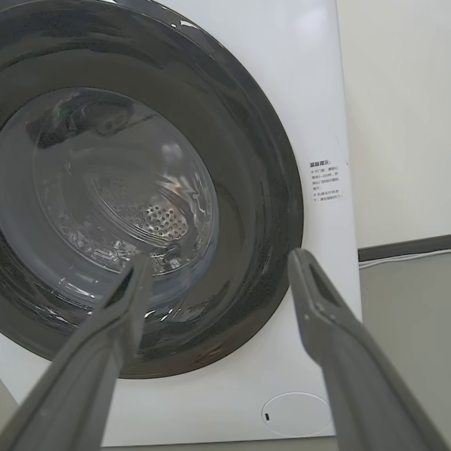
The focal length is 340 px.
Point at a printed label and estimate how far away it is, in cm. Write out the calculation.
Location: (324, 170)
Edge pixels: (322, 160), (328, 200)
Apparent size = √((328 - 322)² + (200 - 160)²) = 40 px
Real size ≈ 4.6 cm
Distance from the camera = focal length × real size / apparent size = 340 × 4.6 / 40 = 39.1 cm
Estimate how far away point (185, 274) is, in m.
0.472
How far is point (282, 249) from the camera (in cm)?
40.2
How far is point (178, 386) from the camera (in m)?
0.541
